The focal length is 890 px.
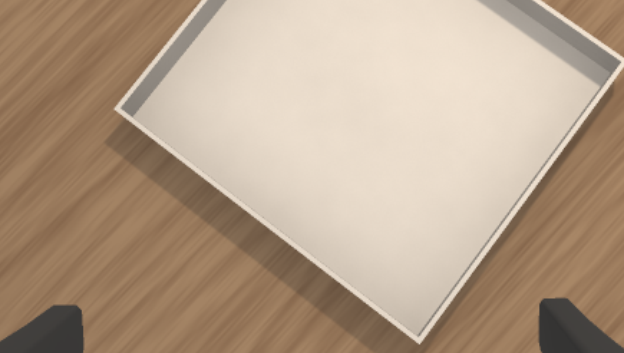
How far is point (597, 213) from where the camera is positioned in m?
0.460

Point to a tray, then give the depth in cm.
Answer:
[372, 92], 47.7 cm

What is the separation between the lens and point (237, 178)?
47.6 centimetres

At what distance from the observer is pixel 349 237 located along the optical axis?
0.467 meters

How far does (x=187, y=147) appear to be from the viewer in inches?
18.94

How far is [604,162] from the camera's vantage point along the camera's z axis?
0.464m

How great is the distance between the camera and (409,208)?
466mm
